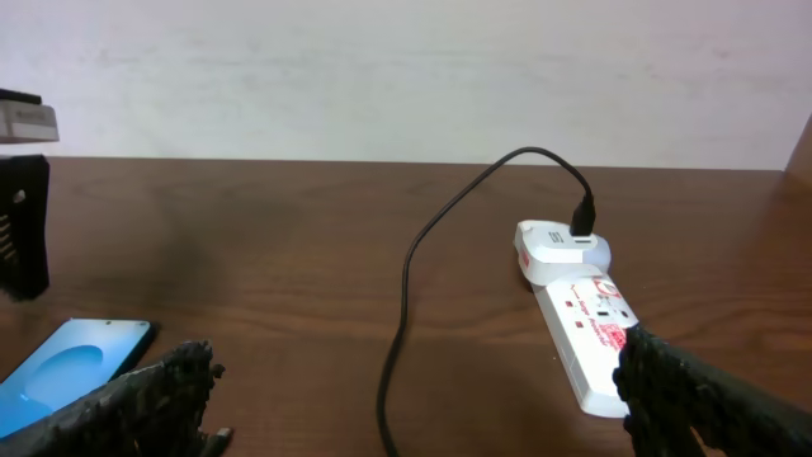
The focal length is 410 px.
1. how far ahead of the gripper tips is the phone at <94, 348> along its axis
Reply in plain English.
Something like 0.159 meters.
2. Left or right of the gripper: the phone at <94, 348>? Reply in plain English.
I'd say left.
